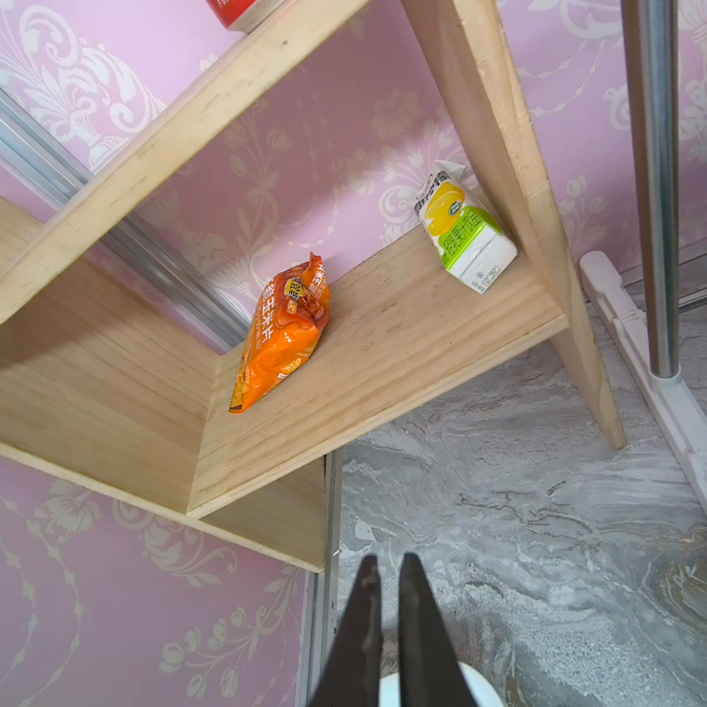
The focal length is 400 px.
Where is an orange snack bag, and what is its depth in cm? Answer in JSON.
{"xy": [291, 315], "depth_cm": 35.8}
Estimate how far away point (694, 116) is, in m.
0.410
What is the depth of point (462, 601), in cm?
39.9
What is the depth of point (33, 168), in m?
0.387
